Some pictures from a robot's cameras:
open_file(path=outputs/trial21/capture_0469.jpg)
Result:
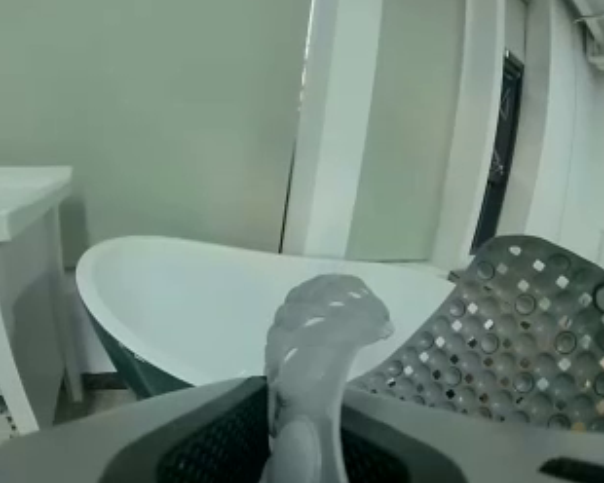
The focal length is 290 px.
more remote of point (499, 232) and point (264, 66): Point (499, 232)
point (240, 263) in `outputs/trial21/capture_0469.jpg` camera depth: 40 inches
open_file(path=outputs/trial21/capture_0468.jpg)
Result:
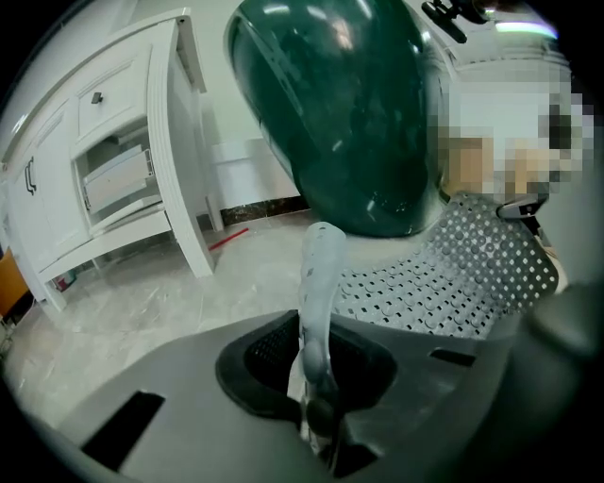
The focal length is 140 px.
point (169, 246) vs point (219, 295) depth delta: 11 inches
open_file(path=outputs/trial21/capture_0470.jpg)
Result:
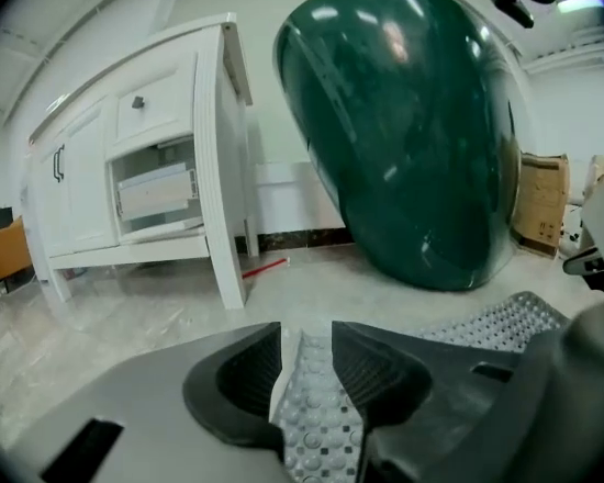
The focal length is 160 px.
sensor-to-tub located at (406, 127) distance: 8 inches
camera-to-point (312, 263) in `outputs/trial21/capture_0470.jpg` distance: 24 inches
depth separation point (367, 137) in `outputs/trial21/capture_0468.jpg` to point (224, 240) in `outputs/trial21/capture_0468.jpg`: 11 inches
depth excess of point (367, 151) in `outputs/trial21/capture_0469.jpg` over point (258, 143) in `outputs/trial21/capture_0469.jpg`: 9 inches
